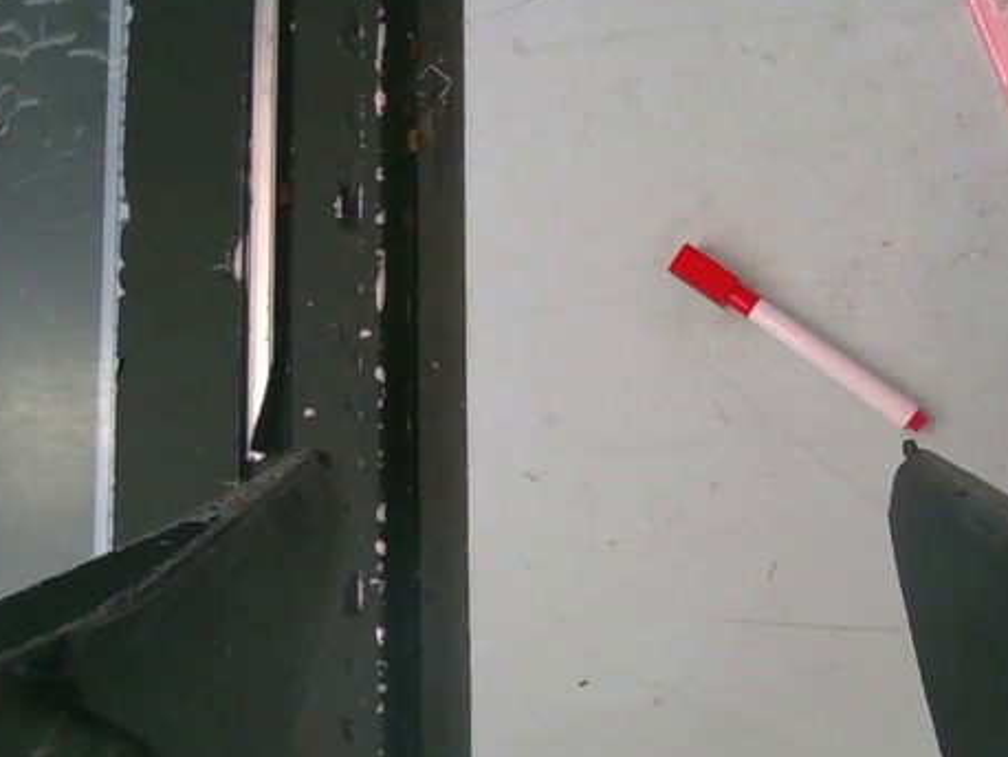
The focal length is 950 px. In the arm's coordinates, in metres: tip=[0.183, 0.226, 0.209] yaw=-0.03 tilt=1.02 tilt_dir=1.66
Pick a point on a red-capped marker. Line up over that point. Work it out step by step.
Red-capped marker: at (705, 276)
Going straight down, the gripper lands at: (725, 469)
Error right in the image ≈ -0.005 m
Error up in the image ≈ 0.069 m
Image right, in the arm's axes = (cos(yaw), sin(yaw)) = (cos(-0.03), sin(-0.03)) = (1.000, -0.030)
Image up, in the arm's axes = (-sin(yaw), cos(yaw)) = (0.030, 1.000)
Move = error right · image right + error up · image up = -0.005 · (1.000, -0.030) + 0.069 · (0.030, 1.000) = (-0.003, 0.069) m
Target = tip + move = (0.183, 0.226) + (-0.003, 0.069) = (0.180, 0.295) m
Length of the move = √((-0.003)² + 0.069²) = 0.069 m
Lined up to begin with (within 0.02 m)? 0.069 ≥ 0.02, so no
